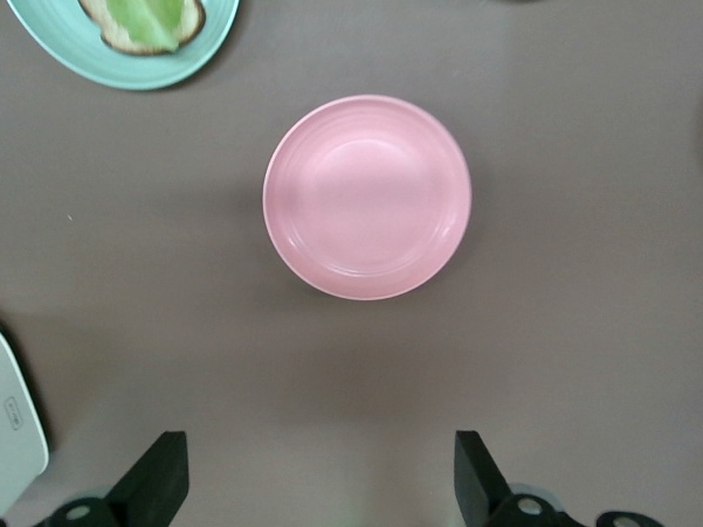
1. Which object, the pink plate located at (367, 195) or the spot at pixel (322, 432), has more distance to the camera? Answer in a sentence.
Between the pink plate located at (367, 195) and the spot at pixel (322, 432), the one lying at greater depth is the spot at pixel (322, 432).
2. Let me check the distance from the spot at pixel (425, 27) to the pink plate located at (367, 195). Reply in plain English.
Straight-line distance, the spot at pixel (425, 27) to the pink plate located at (367, 195): 0.159m.
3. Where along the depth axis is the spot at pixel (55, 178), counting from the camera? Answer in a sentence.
From where the picture was taken, the spot at pixel (55, 178) is about 0.445m away.
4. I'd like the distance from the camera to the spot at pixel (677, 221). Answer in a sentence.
The z-distance from the camera to the spot at pixel (677, 221) is 0.466m.
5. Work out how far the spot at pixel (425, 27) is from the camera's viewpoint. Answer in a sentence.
Seen from the camera, the spot at pixel (425, 27) lies at a depth of 0.406m.
